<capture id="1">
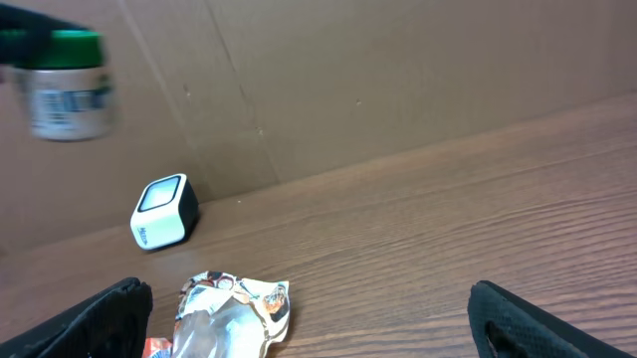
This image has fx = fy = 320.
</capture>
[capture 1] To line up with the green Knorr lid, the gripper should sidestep left.
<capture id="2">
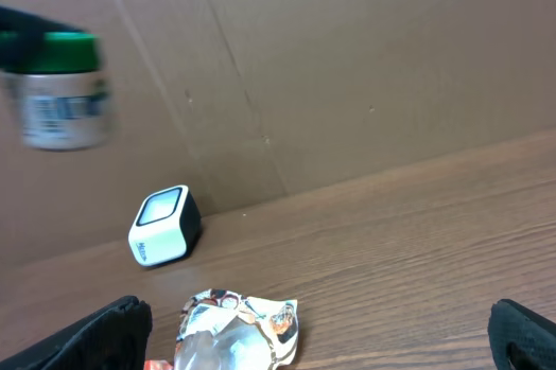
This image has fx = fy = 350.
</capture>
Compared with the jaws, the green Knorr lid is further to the left in the image.
